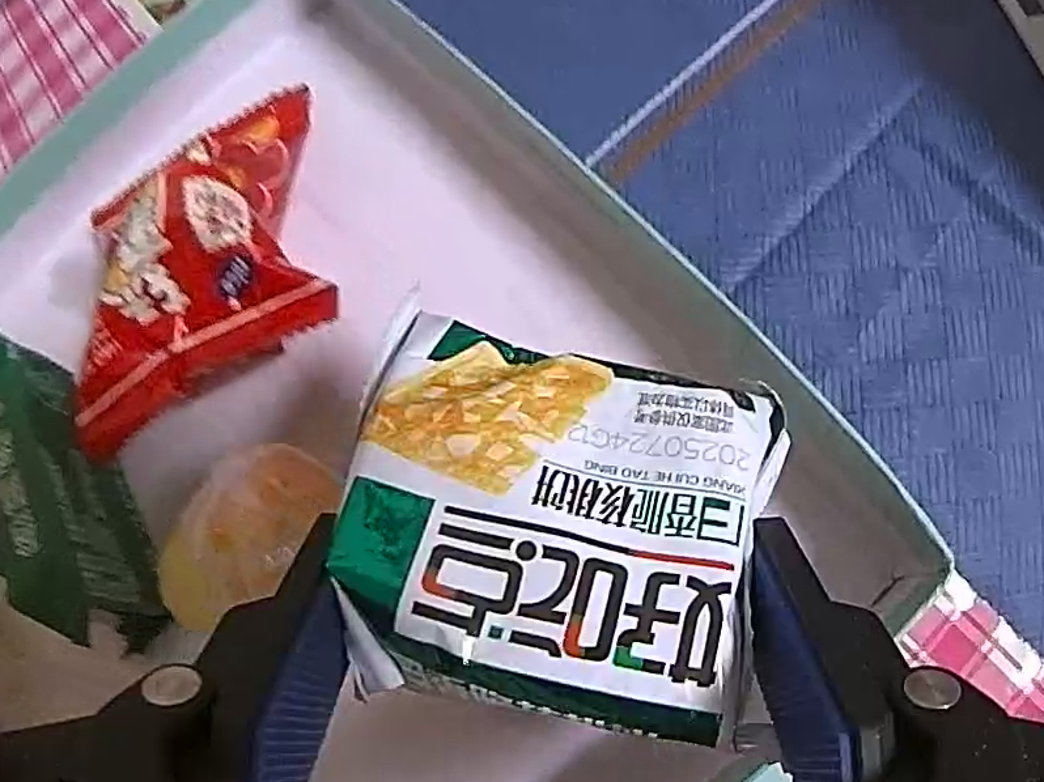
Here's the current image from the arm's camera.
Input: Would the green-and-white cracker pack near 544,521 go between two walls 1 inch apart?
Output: no
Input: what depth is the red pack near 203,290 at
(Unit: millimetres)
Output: Approximately 159 millimetres.
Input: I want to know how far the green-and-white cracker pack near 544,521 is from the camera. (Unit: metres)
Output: I'd estimate 0.106 metres.
